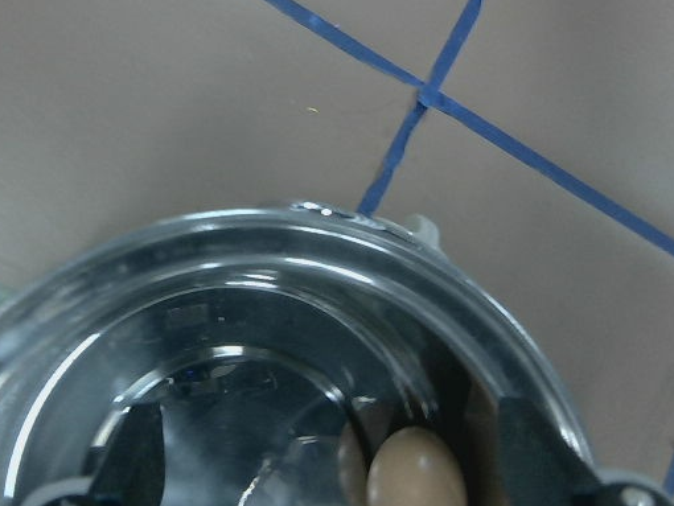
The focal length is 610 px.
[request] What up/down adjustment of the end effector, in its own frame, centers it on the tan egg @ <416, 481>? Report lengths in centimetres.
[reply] 7.1 cm down
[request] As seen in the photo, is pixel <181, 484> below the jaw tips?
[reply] yes
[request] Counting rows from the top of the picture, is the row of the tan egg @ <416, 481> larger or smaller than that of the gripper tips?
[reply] larger
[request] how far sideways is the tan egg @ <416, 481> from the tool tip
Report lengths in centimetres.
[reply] 4.5 cm to the right
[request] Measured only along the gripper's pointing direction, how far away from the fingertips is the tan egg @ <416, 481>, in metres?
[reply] 0.093 m
